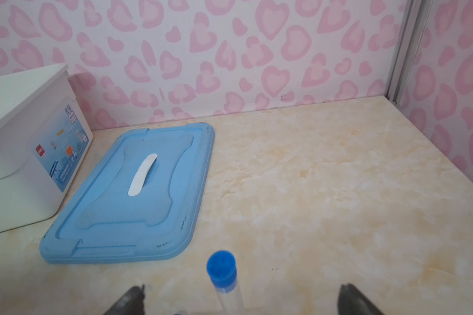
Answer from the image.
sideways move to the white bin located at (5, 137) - 33.1 cm to the left
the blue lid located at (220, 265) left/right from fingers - 0.9 cm to the left
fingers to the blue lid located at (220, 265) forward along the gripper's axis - 2.9 cm
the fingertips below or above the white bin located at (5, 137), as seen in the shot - below
